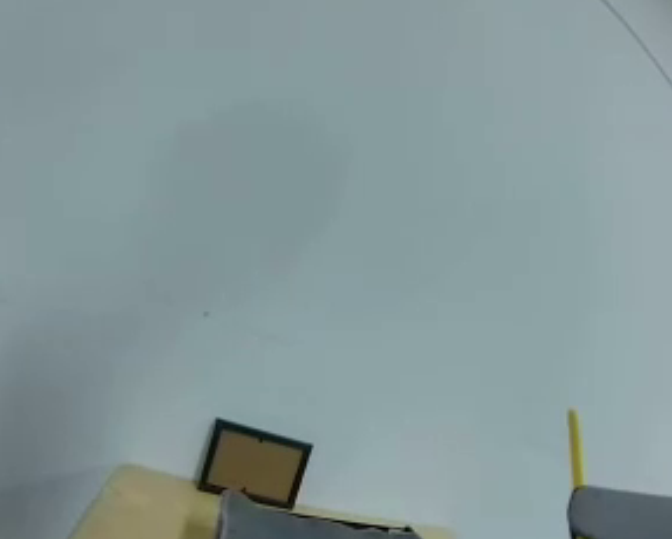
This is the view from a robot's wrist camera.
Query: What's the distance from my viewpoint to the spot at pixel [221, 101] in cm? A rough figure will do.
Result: That's 53 centimetres.
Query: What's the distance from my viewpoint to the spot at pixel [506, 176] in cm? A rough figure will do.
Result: That's 64 centimetres.
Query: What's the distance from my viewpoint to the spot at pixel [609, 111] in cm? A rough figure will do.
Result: That's 74 centimetres.
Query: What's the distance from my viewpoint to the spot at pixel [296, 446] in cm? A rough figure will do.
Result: That's 49 centimetres.
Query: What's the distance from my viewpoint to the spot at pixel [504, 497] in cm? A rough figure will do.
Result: That's 57 centimetres.
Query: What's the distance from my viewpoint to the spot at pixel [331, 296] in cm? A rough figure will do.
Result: That's 54 centimetres.
